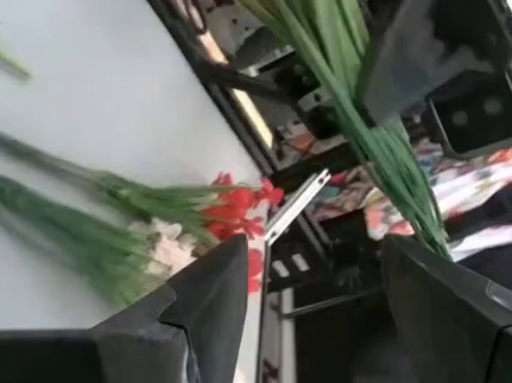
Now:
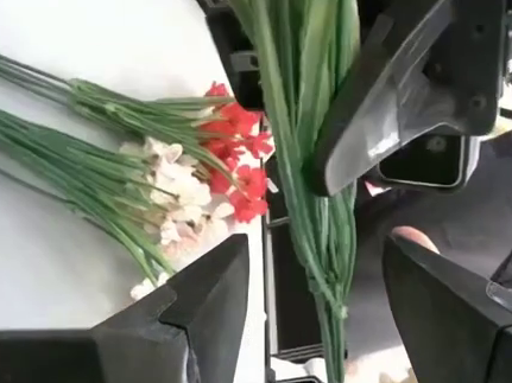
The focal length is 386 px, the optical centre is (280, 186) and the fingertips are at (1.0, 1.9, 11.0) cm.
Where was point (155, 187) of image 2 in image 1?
[153, 259]
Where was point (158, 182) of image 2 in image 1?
[157, 254]
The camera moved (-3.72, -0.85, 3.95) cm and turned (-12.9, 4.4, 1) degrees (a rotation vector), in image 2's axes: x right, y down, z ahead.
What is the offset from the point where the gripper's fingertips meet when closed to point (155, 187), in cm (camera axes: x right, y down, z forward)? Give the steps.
Same point in image 1: (153, 259)
Lens distortion: small
Without the rotation = (153, 259) rotated by (12.9, -4.4, -1) degrees = (122, 174)
Parallax in x = 122 - 155 = -33 px
Pixels from centre = 122 - 280 = -158 px
Depth = (focal length × move right - pixels from centre × move ahead) / parallax = (386 × (-3.72) - (-158) × 3.95) / (-33) = (-1435.92 - (-624.1)) / (-33) = -811.82 / (-33) = 24.6 cm
Right of the camera = (x - centre x) × depth / focal length = (155 - 280) × 24.6 / 386 = -8.0 cm
Down from the camera = (y - centre y) × depth / focal length = (187 - 186) × 24.6 / 386 = 0.1 cm
Offset = (right, down, depth) - fingertips = (-8.0, 0.1, 24.6) - (1.0, 1.9, 11.0) = (-9.0, -1.8, 13.6) cm
Would the fingertips close on that exact spot? no
